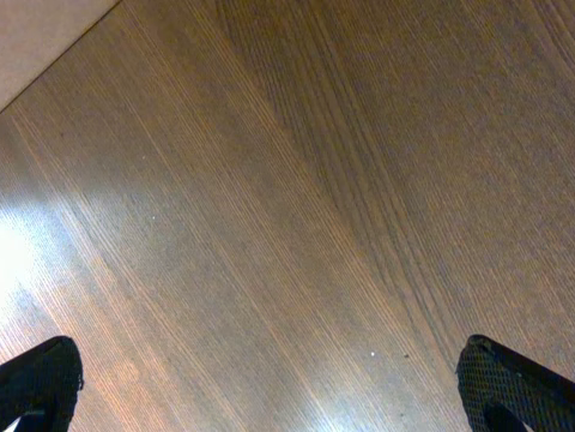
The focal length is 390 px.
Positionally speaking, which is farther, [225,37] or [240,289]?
[240,289]

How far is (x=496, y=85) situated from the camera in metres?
0.262

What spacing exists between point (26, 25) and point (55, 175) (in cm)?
12.3

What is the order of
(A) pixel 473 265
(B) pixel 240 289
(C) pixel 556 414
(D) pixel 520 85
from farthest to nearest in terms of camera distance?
1. (B) pixel 240 289
2. (A) pixel 473 265
3. (D) pixel 520 85
4. (C) pixel 556 414

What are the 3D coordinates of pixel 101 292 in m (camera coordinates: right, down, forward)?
(-0.169, 0.069, 0.346)

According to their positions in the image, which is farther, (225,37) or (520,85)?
(225,37)

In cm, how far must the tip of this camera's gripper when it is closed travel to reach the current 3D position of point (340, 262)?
21.0

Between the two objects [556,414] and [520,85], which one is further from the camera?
[520,85]

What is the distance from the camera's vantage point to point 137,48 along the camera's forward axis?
303 mm

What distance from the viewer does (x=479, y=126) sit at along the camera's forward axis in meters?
0.268

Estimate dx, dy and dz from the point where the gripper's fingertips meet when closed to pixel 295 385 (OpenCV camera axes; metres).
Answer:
(0.010, 0.108, 0.229)

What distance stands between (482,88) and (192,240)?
0.241 meters

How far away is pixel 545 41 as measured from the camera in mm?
253

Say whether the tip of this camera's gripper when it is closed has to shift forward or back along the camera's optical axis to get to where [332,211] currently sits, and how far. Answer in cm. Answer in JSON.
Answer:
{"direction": "forward", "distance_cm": 20.0}

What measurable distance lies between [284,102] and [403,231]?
129mm

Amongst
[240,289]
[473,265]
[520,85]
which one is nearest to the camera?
[520,85]

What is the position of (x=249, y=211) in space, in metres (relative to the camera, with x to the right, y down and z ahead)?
(-0.030, -0.003, 0.307)

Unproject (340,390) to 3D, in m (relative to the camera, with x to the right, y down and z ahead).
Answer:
(0.043, 0.142, 0.318)

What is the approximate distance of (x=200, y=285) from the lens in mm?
326

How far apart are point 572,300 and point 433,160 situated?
0.451 ft

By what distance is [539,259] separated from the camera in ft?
0.900

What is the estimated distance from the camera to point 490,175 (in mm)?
271

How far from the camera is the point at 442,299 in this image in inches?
11.45

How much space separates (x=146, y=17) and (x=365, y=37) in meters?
0.168

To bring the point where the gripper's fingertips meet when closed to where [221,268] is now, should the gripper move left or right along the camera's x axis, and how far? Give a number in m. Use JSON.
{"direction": "left", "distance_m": 0.051}

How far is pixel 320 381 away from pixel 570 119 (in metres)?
0.261

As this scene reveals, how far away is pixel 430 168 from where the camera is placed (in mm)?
278
